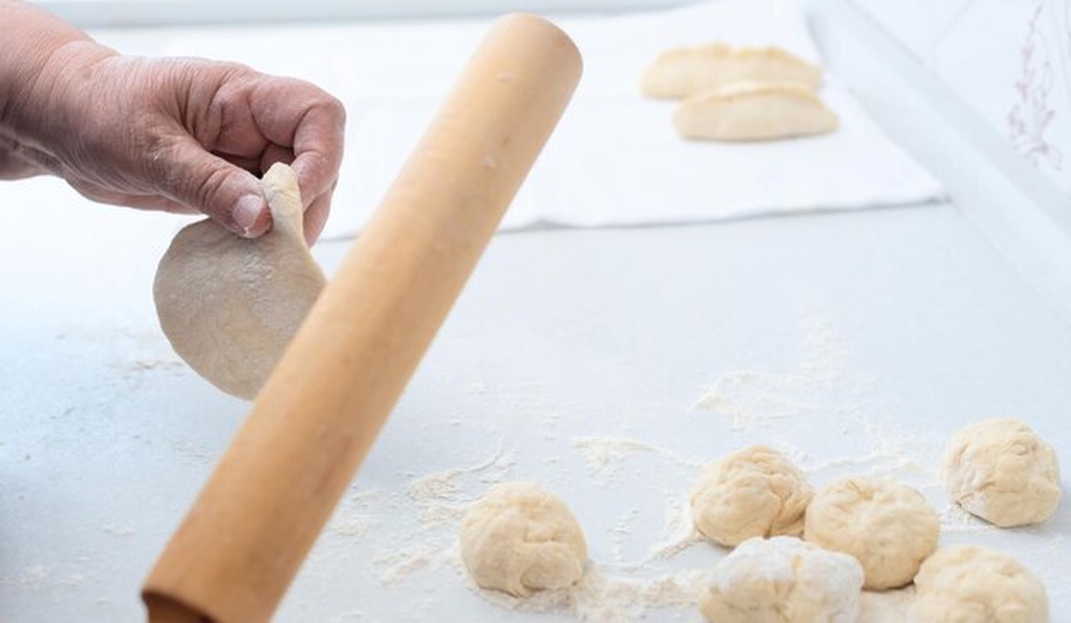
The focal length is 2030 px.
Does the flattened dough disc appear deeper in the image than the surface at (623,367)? no
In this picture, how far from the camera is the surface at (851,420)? 34.1 in
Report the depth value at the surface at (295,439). 24.0 in
